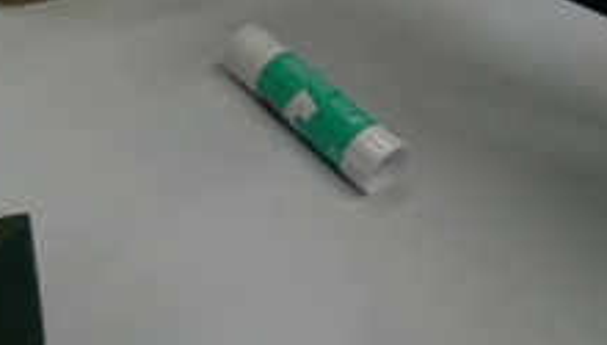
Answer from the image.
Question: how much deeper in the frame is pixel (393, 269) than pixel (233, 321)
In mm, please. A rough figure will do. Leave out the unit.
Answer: 39

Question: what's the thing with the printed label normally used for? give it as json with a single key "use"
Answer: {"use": "sticking paper together"}

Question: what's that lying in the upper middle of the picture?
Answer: a glue stick

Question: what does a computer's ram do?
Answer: it temporarily holds the data and programs the computer is using right now.

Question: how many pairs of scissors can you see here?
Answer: none at all

